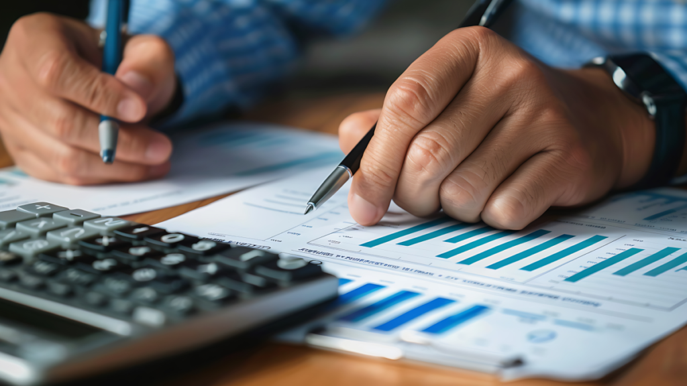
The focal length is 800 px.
What is the depth value of the point at column 483, row 153? Round it. Write numbers in words.
Thirty-one centimetres.
Which of these two is further from the camera: the point at column 39, row 291, the gray calculator key located at column 70, row 236?
The gray calculator key located at column 70, row 236.
Estimate the real-world distance between the point at column 34, row 250 and the point at column 450, row 91. Round it. Write numbers in words.
Sixteen centimetres.
The point at column 450, row 91 or the point at column 34, row 250, which one's closer?
The point at column 34, row 250.
Length of the straight line joining the gray calculator key located at column 70, row 236 and the point at column 39, row 291? Round it. Write numbers in words.
Four centimetres.
